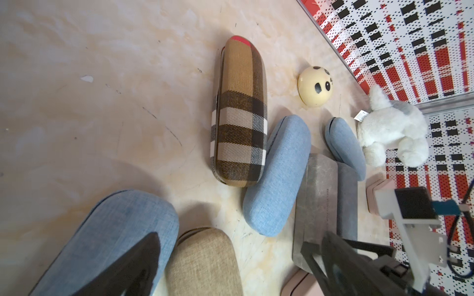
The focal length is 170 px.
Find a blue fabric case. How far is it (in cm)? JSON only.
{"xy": [269, 199], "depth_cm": 18.5}
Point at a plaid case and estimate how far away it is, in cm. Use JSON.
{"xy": [239, 121], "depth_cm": 16.4}
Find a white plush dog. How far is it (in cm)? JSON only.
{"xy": [394, 124], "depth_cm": 38.9}
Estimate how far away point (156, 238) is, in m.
0.094
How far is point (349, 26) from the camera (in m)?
0.437
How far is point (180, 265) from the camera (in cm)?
12.7
